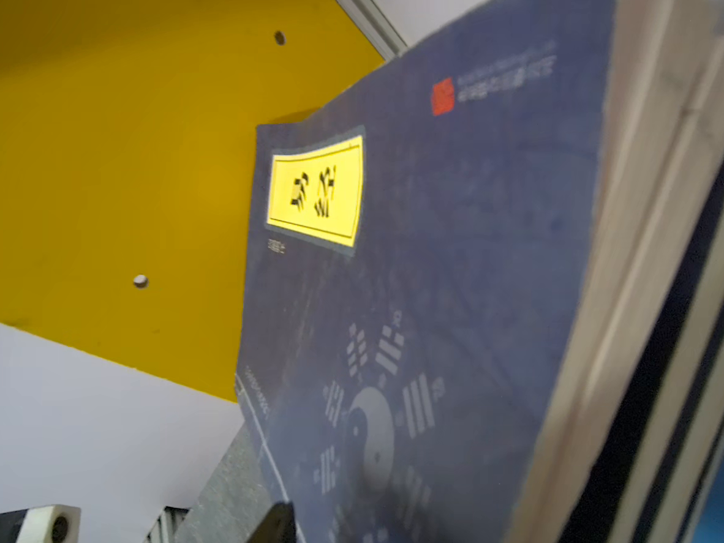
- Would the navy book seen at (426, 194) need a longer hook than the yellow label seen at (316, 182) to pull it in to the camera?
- No.
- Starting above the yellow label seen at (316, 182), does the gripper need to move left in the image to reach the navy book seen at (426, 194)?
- No.
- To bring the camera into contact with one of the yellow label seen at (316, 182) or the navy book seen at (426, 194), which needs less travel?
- The navy book.
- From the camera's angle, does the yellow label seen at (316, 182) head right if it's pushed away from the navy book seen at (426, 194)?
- No.
